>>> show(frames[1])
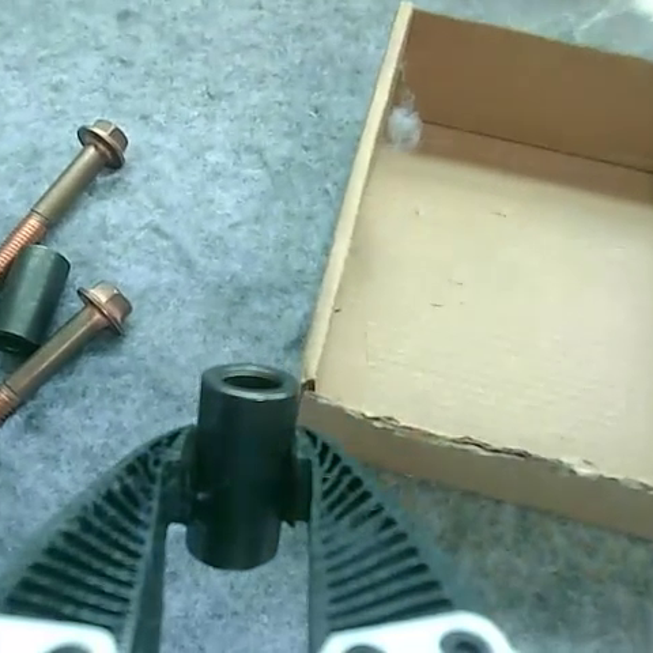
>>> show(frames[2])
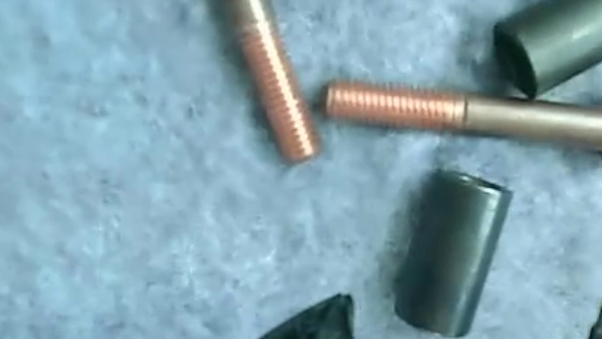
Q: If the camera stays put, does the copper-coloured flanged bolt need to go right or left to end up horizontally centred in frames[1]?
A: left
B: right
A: B: right
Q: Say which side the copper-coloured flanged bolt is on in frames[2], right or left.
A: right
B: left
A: A: right
